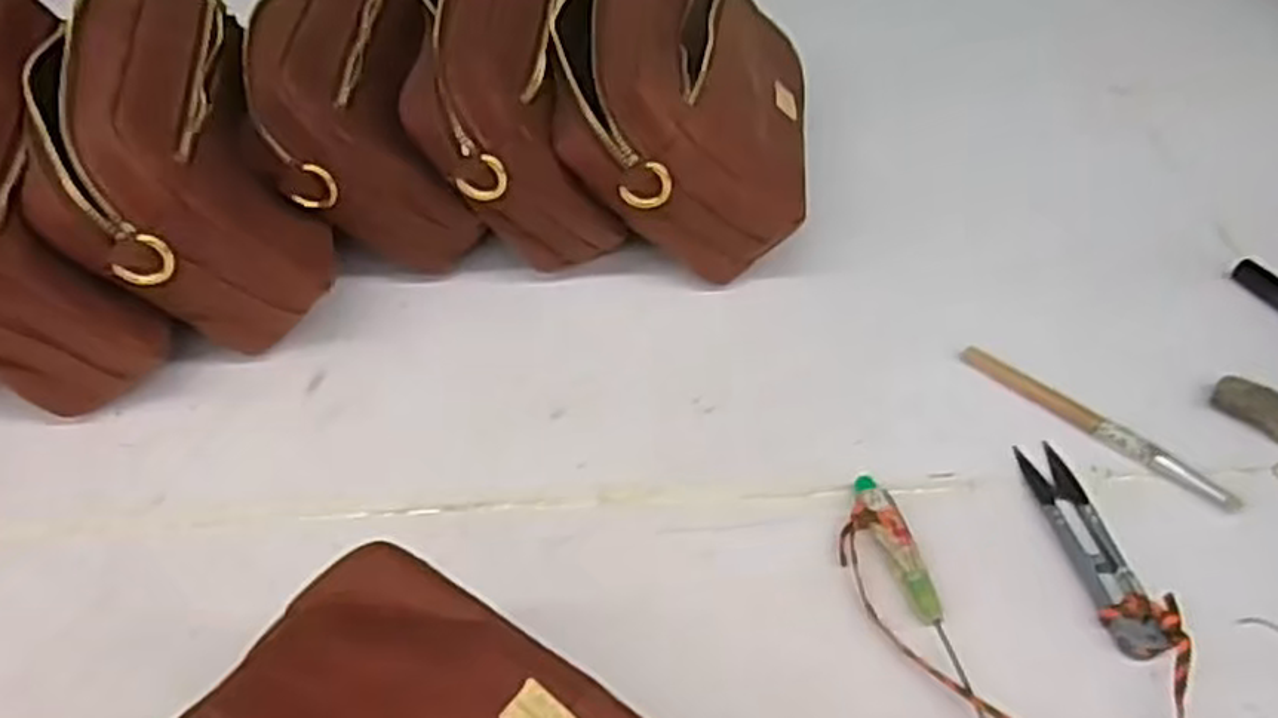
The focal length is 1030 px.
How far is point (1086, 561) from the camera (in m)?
0.402
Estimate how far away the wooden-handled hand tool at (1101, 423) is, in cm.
45.4
